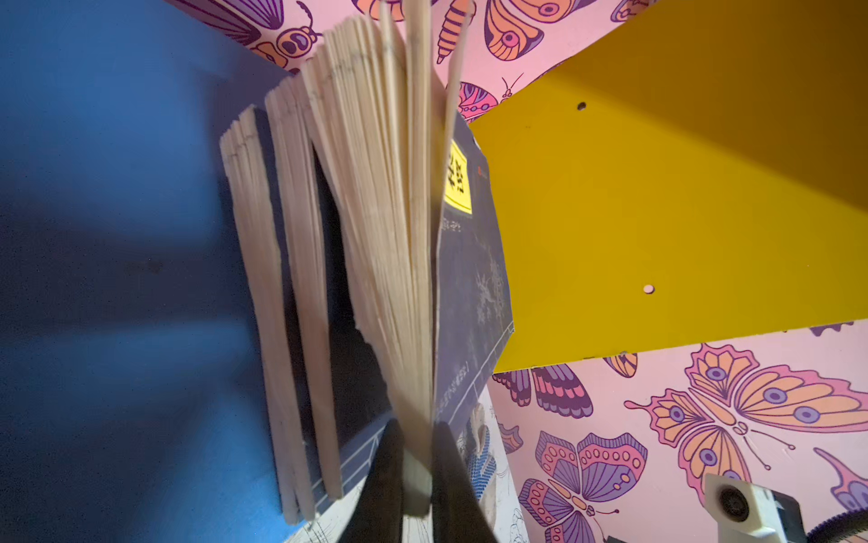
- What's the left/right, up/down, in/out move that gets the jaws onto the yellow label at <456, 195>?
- right by 2.1 cm, then up by 4.9 cm, then forward by 8.9 cm
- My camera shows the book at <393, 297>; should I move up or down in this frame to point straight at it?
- up
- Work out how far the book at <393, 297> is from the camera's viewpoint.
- 7.7 cm
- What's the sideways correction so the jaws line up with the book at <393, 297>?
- left by 0.5 cm
